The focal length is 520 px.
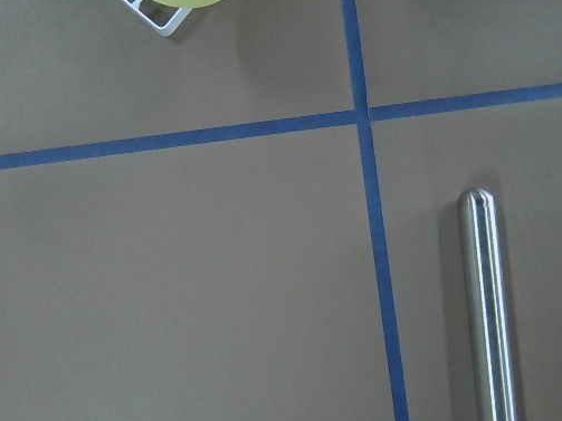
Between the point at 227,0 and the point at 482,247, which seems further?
the point at 227,0

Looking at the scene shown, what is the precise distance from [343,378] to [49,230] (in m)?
0.23

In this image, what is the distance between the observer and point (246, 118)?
0.36 metres

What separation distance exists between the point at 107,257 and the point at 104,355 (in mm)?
69

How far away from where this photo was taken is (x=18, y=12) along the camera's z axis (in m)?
0.37

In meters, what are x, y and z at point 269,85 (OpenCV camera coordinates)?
(-0.008, -0.087, 0.364)

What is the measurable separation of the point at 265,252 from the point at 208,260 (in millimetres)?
40

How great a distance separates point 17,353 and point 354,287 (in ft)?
0.79

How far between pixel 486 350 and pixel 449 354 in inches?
1.03

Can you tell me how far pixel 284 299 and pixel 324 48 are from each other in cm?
17.7

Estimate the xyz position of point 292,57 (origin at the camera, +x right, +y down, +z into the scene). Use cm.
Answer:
(0.8, -10.7, 36.5)

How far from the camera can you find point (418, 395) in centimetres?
35.8

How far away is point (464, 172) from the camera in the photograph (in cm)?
36.1

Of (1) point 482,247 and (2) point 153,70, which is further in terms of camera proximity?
(2) point 153,70

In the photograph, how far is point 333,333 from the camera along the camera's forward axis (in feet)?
1.18

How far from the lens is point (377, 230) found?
361mm

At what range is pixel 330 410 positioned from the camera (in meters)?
0.36

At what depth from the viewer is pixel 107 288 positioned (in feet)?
1.19

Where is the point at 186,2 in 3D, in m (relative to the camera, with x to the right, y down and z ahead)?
(-0.051, -0.111, 0.282)

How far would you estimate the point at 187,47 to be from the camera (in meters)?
0.37
